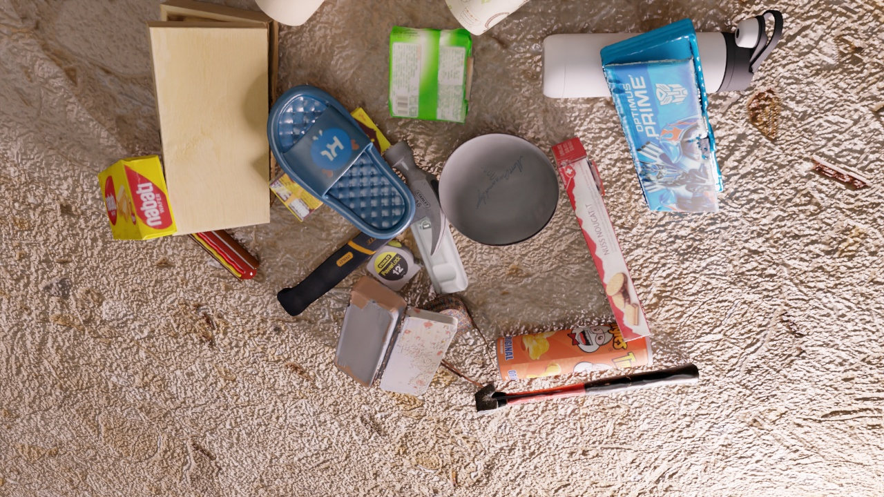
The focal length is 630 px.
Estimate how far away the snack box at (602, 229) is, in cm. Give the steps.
Opposite edges: (565, 140), (640, 337)
Real size parallel to the image plane: about 26.9 cm
Apparent size = sqrt((640 - 565)^2 + (337 - 140)^2) = 211 px
Distance = focal length * real size / apparent size = 630 * 26.9 / 211 = 80.3 cm
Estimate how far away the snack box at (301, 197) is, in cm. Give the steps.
Opposite edges: (282, 203), (376, 124)
Real size parallel to the image plane: about 15.2 cm
Apparent size = sqrt((376 - 282)^2 + (203 - 124)^2) = 123 px
Distance = focal length * real size / apparent size = 630 * 15.2 / 123 = 77.9 cm
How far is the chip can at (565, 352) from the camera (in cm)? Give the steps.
Opposite edges: (497, 359), (650, 341)
Real size parallel to the image plane: about 22.0 cm
Apparent size = sqrt((650 - 497)^2 + (359 - 341)^2) = 154 px
Distance = focal length * real size / apparent size = 630 * 22.0 / 154 = 90.0 cm
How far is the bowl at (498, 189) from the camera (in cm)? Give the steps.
Opposite edges: (439, 189), (559, 189)
Real size parallel to the image plane: about 15.0 cm
Apparent size = 559 - 439 = 120 px
Distance = focal length * real size / apparent size = 630 * 15.0 / 120 = 78.8 cm
